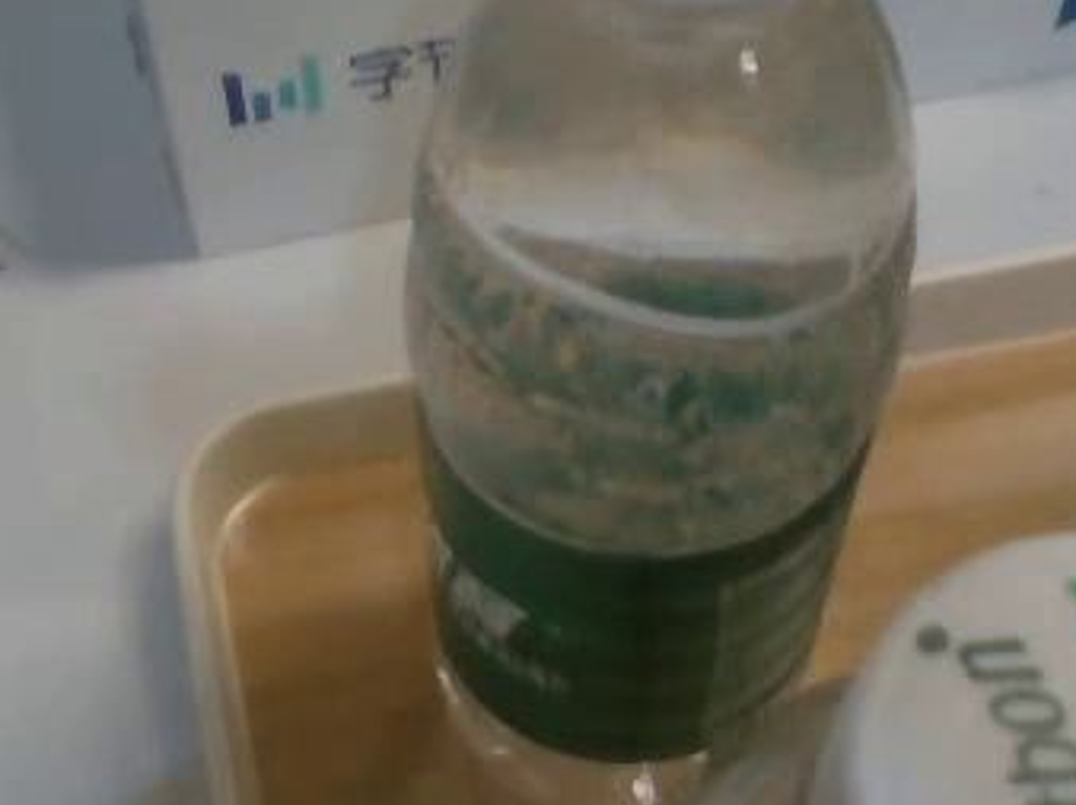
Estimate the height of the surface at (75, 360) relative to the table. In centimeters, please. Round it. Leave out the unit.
0

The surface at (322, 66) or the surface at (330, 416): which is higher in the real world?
surface at (322, 66)

